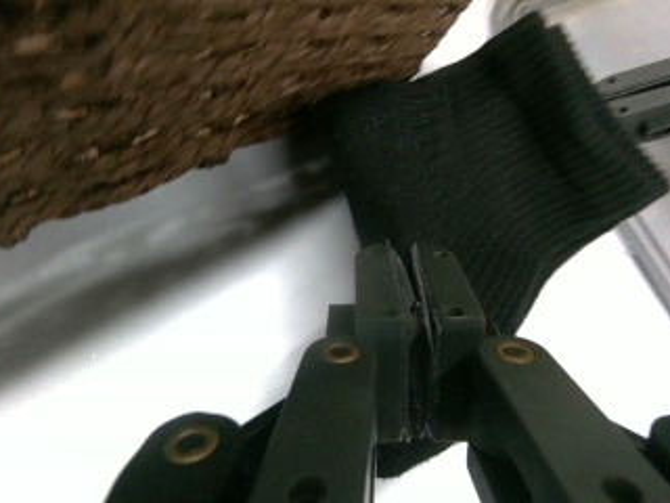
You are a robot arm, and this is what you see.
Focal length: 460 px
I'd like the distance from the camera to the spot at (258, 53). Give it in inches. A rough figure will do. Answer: 4 inches
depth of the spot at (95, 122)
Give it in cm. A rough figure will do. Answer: 9 centimetres
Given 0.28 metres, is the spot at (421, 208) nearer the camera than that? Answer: Yes
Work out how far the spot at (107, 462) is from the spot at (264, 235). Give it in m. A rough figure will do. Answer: 0.07 metres
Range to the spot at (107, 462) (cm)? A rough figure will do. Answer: 11 centimetres
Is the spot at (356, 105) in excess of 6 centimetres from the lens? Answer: Yes
